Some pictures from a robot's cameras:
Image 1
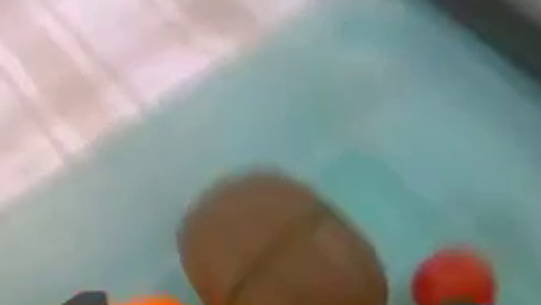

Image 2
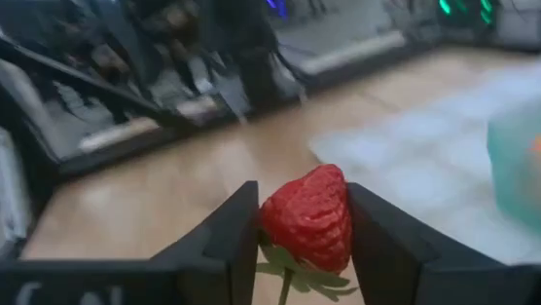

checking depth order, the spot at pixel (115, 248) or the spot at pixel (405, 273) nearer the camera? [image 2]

The spot at pixel (405, 273)

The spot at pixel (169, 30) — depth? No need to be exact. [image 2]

30cm

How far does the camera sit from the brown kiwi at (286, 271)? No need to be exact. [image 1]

18cm

